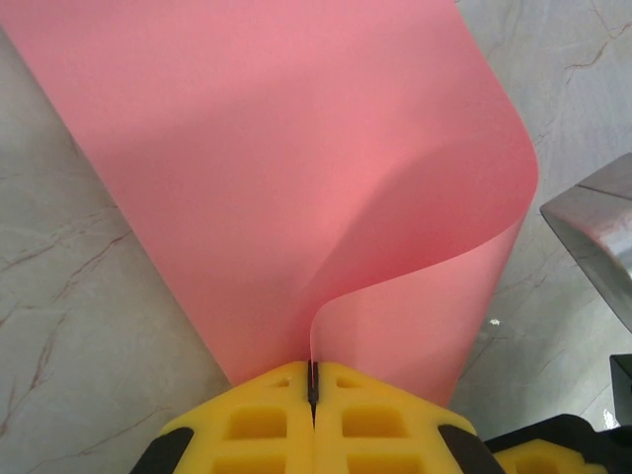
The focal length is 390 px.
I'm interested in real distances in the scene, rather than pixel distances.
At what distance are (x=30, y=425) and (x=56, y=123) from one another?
53 mm

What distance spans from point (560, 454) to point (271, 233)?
0.092m

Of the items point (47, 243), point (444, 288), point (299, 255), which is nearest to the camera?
point (47, 243)

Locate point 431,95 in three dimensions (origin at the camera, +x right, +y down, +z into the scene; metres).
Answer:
(0.033, -0.039, 0.105)

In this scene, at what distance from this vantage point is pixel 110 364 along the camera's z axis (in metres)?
0.073

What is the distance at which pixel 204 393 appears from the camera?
0.083 metres

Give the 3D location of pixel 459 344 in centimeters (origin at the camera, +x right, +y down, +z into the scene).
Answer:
(4.7, 3.3, 12.2)

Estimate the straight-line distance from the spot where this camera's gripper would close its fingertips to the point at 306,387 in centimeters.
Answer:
1.8

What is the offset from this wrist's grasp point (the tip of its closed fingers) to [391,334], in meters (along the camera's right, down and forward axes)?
(0.021, -0.009, 0.013)

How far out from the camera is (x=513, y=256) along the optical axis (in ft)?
0.432

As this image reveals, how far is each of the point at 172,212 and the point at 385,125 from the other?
57mm

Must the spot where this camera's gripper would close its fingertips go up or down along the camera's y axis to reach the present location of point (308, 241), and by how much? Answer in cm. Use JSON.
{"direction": "up", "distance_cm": 3.4}

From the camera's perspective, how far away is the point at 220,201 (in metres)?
0.079

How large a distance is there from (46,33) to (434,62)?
8.8cm

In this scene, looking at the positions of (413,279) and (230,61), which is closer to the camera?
(230,61)

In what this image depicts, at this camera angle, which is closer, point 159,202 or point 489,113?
point 159,202

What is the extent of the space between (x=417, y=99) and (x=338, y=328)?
6.4 centimetres

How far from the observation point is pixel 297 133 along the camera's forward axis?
0.285 feet

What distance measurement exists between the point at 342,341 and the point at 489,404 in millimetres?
73

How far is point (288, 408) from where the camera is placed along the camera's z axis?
0.069 m

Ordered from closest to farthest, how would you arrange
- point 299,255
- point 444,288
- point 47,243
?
point 47,243 → point 299,255 → point 444,288

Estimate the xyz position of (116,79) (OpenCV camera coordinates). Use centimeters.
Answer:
(-3.4, -2.8, 6.8)

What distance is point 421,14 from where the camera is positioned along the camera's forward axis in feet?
0.329

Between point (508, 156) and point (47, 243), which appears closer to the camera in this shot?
point (47, 243)

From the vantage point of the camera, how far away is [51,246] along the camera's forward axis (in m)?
0.066

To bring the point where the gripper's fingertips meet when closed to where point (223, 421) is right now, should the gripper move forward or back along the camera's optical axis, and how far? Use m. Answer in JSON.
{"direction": "back", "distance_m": 0.027}

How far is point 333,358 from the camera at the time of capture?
9.7cm
